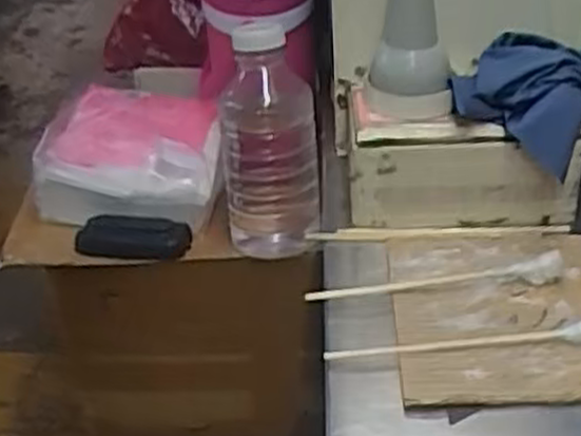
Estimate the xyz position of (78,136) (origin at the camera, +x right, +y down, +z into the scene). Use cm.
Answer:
(-23.1, -8.9, 90.7)

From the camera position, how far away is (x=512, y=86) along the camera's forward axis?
0.663m

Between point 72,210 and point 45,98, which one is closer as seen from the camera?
point 72,210

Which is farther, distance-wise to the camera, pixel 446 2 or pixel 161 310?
pixel 446 2

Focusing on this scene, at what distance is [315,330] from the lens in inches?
34.50

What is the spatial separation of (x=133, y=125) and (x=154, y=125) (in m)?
0.024

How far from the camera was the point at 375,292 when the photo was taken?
63.6 centimetres

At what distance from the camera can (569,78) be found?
2.149ft

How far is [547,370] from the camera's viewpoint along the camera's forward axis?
559mm

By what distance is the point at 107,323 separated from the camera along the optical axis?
2.937 feet

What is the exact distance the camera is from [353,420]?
1.788ft

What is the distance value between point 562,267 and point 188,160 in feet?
1.281

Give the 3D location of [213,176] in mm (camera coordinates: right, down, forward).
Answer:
(-78, -42, 846)

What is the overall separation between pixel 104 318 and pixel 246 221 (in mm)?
199

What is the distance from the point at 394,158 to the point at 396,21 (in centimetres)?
56.7

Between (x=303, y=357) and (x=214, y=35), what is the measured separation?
36.7 cm

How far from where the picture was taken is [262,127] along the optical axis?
0.757m

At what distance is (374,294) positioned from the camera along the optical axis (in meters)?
0.635

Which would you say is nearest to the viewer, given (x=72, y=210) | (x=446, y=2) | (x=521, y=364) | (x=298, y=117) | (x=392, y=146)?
(x=521, y=364)

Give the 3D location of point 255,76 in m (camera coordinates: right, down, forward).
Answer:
(-0.033, -0.132, 0.770)

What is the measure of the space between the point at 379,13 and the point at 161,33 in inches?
13.23

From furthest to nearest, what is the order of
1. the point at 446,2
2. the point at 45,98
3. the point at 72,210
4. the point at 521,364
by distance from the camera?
the point at 45,98 → the point at 446,2 → the point at 72,210 → the point at 521,364
